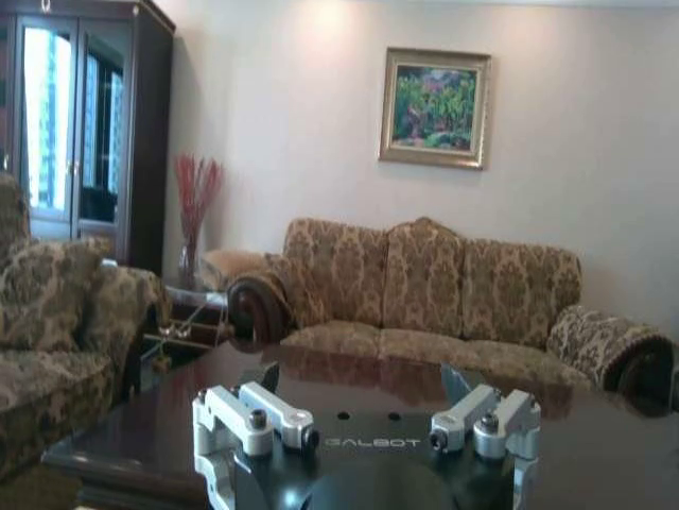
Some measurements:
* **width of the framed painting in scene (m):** 0.79
